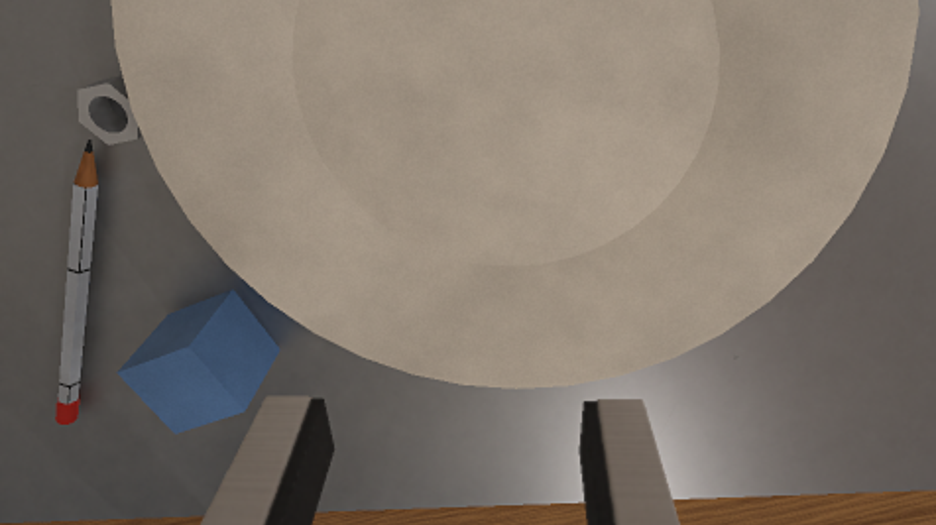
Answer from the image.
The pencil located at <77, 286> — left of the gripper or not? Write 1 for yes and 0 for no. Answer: 1
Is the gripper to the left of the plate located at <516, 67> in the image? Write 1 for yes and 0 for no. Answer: 1
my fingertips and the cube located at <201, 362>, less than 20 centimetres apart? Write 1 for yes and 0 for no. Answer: 1
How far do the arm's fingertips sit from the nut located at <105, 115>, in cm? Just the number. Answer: 17.0
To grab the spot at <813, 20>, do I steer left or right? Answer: right
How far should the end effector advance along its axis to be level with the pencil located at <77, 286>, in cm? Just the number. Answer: 10.9
